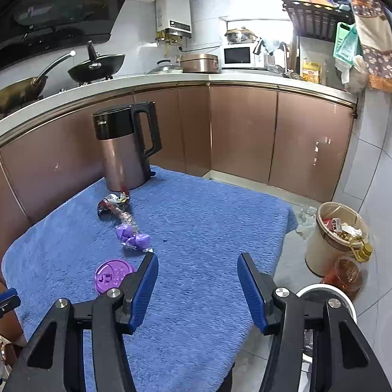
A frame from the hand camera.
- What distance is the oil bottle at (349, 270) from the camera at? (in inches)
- about 18.4 in
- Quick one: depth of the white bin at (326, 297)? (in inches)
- about 15.8 in
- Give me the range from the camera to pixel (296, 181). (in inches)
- about 41.9 in
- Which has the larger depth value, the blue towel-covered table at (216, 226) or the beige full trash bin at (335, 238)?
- the beige full trash bin
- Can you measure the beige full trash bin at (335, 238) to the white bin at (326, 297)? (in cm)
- about 24.0 cm
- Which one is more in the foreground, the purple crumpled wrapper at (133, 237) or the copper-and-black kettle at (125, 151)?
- the purple crumpled wrapper
